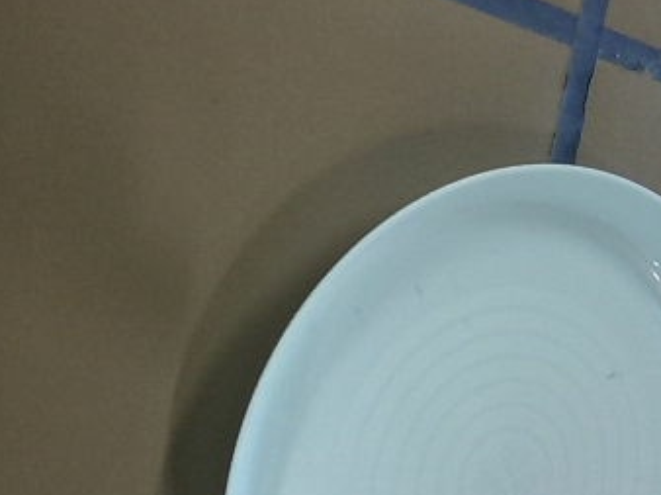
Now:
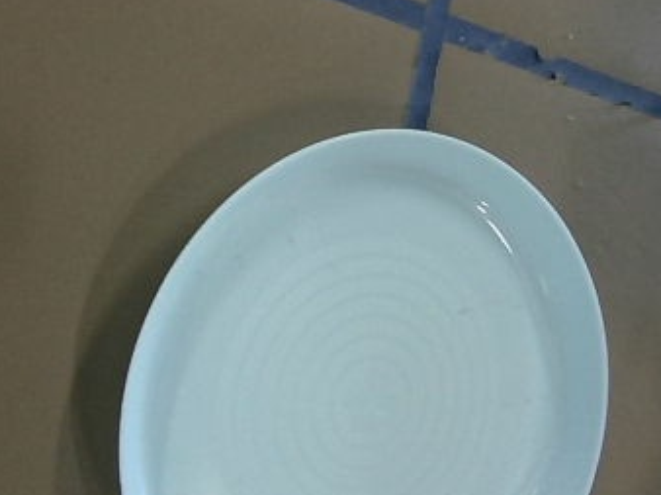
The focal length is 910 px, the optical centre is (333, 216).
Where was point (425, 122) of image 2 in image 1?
[574, 151]
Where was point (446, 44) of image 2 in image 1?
[600, 61]
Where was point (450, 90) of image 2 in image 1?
[603, 115]
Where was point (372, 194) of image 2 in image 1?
[513, 237]
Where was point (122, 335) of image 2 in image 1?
[224, 401]
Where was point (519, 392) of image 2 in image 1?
out of view
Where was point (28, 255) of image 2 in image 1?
[119, 306]
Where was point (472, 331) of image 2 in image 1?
[622, 398]
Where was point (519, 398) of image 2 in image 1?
out of view
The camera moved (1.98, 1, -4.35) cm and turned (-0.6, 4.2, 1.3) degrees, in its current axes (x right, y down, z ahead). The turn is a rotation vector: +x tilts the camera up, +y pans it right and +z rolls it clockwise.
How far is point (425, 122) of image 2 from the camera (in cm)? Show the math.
Same point in image 1: (574, 151)
Lens distortion: small
Corrected for the turn = (574, 151) rotated by (0.6, -4.2, -1.3) degrees = (502, 138)
Disparity in x = 502 − 425 = 77 px
Pixels from centre = 502 − 333 = 169 px
Depth = (focal length × move right − pixels from centre × move ahead) / disparity = (910 × 1.98 − 169 × (-4.35)) / 77 = (1801.8 − (-735.15)) / 77 = 2536.95 / 77 = 32.9 cm
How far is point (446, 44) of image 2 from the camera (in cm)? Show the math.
Same point in image 1: (600, 61)
Lens distortion: small
Corrected for the turn = (600, 61) rotated by (0.6, -4.2, -1.3) degrees = (526, 49)
Disparity in x = 526 − 446 = 80 px
Pixels from centre = 526 − 333 = 193 px
Depth = (focal length × move right − pixels from centre × move ahead) / disparity = (910 × 1.98 − 193 × (-4.35)) / 80 = (1801.8 − (-839.55)) / 80 = 2641.35 / 80 = 33.0 cm
